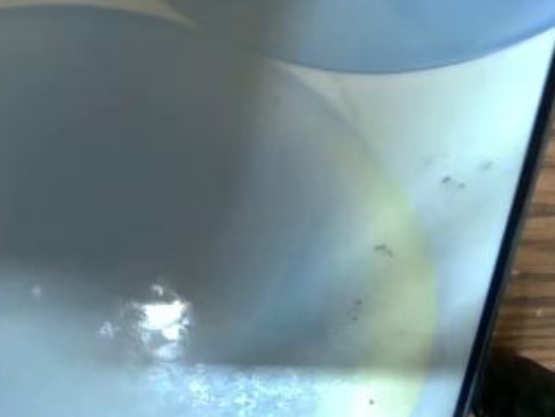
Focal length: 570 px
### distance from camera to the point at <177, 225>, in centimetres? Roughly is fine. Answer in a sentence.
The depth at the point at <177, 225> is 8 cm.

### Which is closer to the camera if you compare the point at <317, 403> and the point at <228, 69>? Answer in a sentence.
Of the point at <317, 403> and the point at <228, 69>, the one in front from the camera's view is the point at <228, 69>.

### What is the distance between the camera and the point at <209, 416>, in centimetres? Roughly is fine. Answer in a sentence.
Relative to the camera, the point at <209, 416> sits at a depth of 9 cm.

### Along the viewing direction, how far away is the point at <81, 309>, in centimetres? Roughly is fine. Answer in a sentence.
From where the picture was taken, the point at <81, 309> is about 8 cm away.

